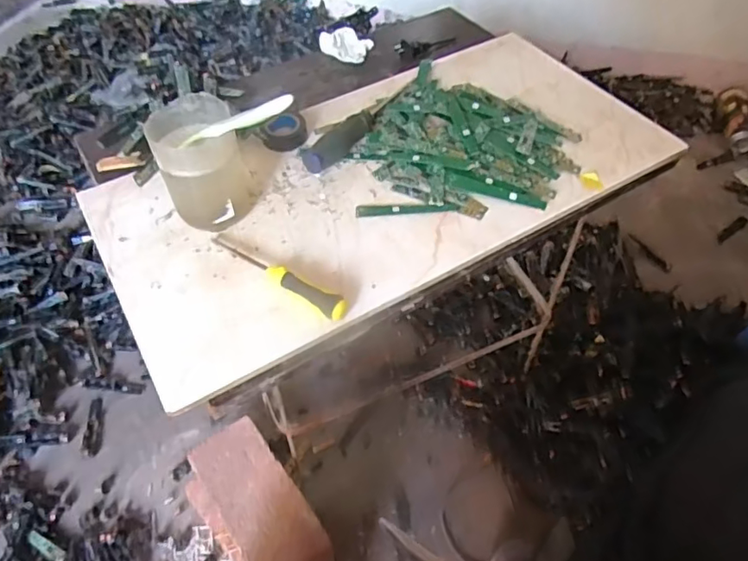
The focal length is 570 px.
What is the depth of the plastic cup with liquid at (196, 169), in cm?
53.2
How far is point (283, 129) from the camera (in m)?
0.628
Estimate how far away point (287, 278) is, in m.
0.499
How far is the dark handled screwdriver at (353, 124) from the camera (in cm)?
63.4
